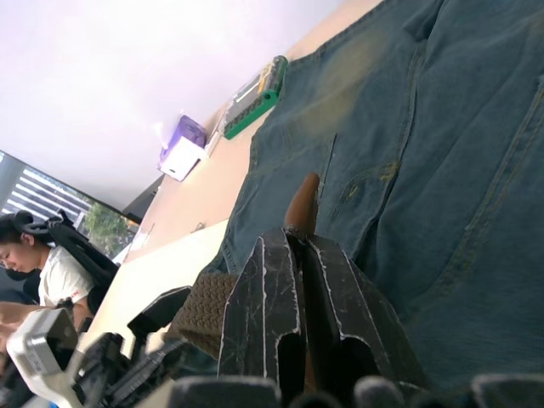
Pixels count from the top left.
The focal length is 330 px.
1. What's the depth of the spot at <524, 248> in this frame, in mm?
about 158mm
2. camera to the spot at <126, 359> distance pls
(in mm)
about 259mm
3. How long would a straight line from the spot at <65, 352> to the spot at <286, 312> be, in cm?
about 27.3cm
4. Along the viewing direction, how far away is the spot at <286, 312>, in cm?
about 6.0cm
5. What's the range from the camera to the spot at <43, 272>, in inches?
about 50.2in
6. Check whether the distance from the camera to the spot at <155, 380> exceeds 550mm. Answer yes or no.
no
